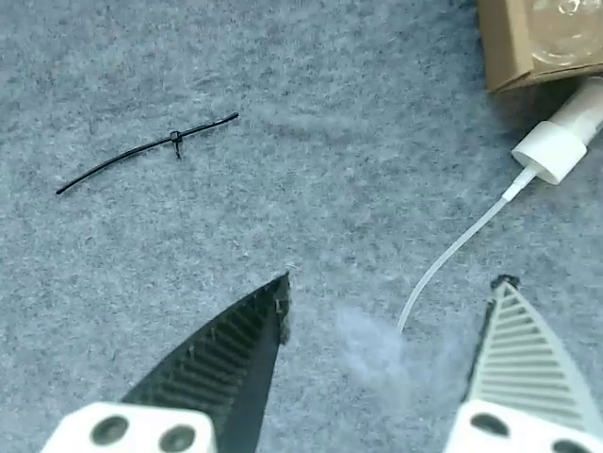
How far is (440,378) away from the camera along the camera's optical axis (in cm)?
21.5

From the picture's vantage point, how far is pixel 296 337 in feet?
0.735

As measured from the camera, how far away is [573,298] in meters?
0.198

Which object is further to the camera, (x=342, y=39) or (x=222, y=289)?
(x=222, y=289)

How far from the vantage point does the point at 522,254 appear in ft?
0.649

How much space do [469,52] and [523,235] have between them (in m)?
0.086

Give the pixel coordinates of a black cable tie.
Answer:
[176, 138]

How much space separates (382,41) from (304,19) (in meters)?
0.037

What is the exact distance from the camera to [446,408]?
0.715 feet

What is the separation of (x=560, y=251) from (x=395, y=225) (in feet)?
0.244

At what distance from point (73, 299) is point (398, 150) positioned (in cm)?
19.6

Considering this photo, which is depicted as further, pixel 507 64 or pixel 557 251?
pixel 557 251

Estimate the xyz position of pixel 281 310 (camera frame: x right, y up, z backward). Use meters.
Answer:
(-0.006, -0.025, -0.127)

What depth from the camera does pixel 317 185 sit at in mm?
208

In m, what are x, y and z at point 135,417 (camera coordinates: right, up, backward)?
(-0.029, -0.034, -0.075)

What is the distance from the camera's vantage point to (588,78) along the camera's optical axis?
0.172 metres

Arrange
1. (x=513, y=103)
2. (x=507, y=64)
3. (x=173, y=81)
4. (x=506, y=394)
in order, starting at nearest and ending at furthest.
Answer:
(x=506, y=394), (x=507, y=64), (x=513, y=103), (x=173, y=81)

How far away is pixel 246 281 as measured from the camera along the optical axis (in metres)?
0.223
